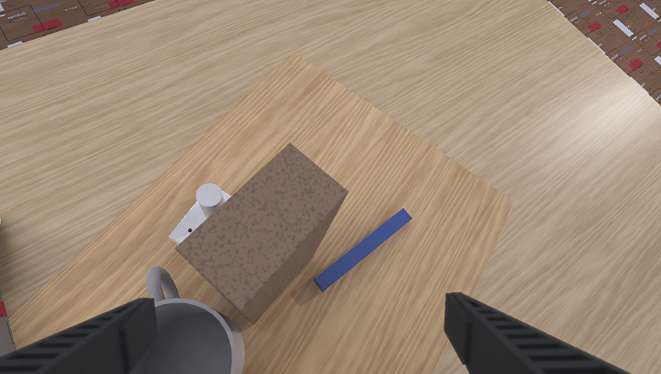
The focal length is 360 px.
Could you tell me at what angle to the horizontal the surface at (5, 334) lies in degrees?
90 deg
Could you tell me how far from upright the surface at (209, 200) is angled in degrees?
90 deg
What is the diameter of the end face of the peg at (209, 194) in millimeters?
23 mm
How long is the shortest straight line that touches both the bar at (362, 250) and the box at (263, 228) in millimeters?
16 mm
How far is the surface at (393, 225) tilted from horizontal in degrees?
0 deg
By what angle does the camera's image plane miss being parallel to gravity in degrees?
65 deg
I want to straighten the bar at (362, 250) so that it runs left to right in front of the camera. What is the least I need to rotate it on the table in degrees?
39 deg
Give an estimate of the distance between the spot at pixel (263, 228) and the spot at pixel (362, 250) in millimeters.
208 mm
